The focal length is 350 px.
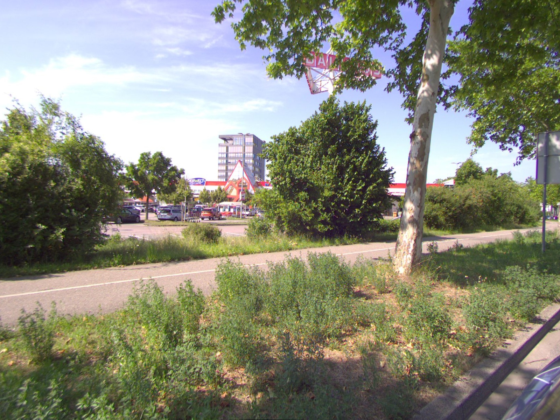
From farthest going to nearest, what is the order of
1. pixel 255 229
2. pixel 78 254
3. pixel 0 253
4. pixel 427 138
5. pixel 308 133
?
pixel 308 133 > pixel 255 229 > pixel 78 254 > pixel 0 253 > pixel 427 138

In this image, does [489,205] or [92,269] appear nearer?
[92,269]

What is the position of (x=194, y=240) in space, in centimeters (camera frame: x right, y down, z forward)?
(-291, 100, 1170)

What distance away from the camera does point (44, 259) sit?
8.13 metres

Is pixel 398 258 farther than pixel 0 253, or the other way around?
pixel 0 253

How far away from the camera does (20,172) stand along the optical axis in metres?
7.85

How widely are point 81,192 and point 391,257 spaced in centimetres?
787

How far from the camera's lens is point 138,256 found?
30.0 feet

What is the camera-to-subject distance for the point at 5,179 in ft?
24.6

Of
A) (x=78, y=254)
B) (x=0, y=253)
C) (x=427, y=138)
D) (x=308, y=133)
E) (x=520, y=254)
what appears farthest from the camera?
(x=308, y=133)

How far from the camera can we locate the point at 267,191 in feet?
50.0

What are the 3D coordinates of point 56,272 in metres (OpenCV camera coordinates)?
(-4.83, 1.30, 7.33)

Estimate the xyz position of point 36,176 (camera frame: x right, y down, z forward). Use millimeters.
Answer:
(-5858, -779, 8112)

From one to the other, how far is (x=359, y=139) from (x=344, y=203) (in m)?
3.03

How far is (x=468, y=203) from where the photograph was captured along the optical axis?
88.2ft

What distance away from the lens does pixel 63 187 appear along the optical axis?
27.0 feet

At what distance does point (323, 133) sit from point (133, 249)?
390 inches

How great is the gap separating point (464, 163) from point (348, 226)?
46706 millimetres

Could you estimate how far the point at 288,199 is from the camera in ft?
48.6

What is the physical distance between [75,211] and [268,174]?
27.0ft

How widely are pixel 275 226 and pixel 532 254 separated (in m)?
8.95

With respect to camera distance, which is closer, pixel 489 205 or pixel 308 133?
pixel 308 133

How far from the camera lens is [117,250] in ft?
33.0
